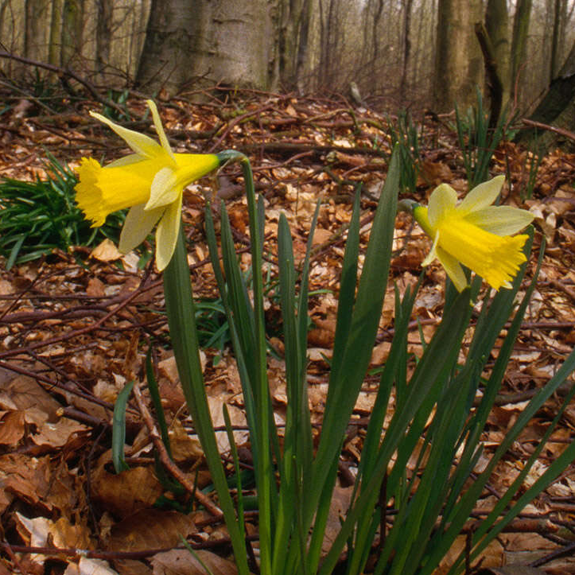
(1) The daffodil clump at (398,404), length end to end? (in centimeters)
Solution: 24.5
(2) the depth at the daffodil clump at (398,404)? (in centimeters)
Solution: 42.8
